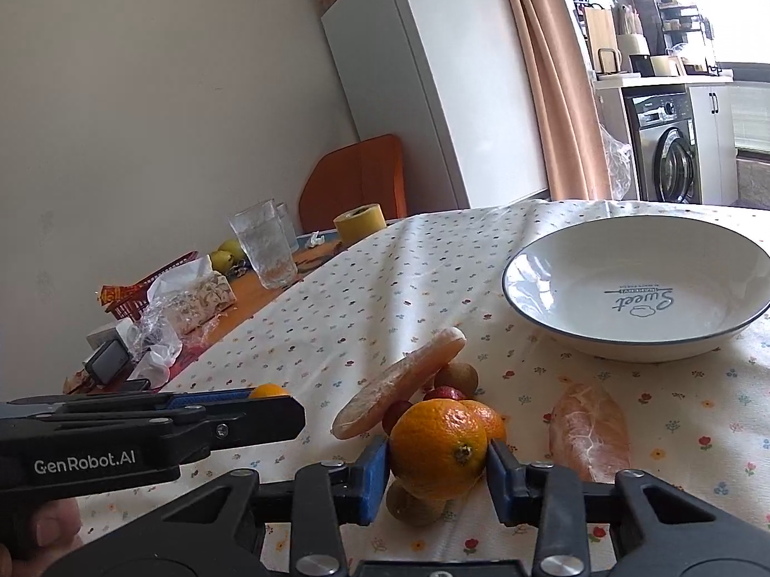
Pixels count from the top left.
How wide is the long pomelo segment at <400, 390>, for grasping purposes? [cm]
2.1 centimetres

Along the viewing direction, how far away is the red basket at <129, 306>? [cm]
62.5 centimetres

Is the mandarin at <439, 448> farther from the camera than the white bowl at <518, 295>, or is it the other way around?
the white bowl

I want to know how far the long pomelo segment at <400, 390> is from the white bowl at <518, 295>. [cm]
11.0 centimetres

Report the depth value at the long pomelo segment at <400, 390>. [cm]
23.1 centimetres

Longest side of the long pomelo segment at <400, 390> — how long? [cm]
9.3 centimetres

